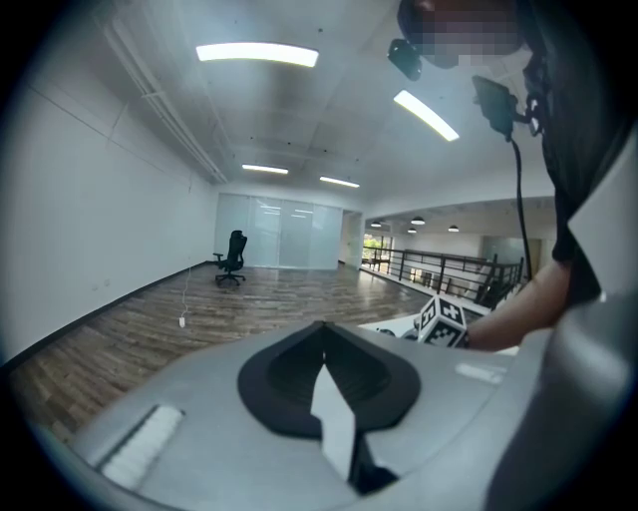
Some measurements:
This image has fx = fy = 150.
The depth at the spot at pixel (249, 231) is 424 cm.
The distance from the camera to the spot at pixel (322, 143) is 327 cm.
Measured from the camera, the spot at pixel (317, 192) is 467 cm away.
Looking through the camera, the spot at pixel (252, 257) is about 434 cm away.
From the spot at pixel (317, 192) to the spot at pixel (322, 143) it is 160 cm.
